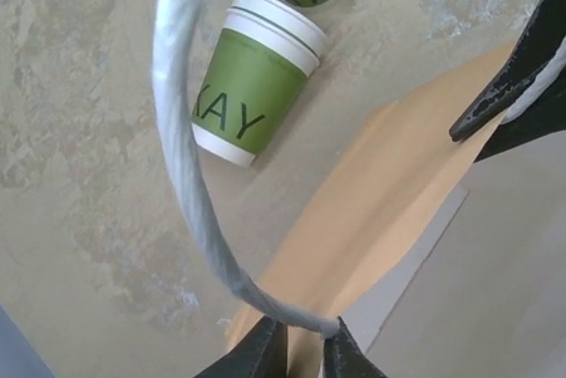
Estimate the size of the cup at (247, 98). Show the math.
Physical span: about 12.8 cm
Edge pixels: (223, 157), (286, 6)
Span in the image = sqrt((286 - 223)^2 + (157 - 6)^2) = 164 px
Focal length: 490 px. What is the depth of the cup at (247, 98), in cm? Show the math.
Distance = focal length * physical span / span in the image = 490 * 12.8 / 164 = 38.2 cm
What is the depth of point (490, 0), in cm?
43.4
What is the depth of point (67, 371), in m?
0.475
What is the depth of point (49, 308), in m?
0.483
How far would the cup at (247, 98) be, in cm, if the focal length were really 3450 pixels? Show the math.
Distance = focal length * physical span / span in the image = 3450 * 12.8 / 164 = 269.3 cm
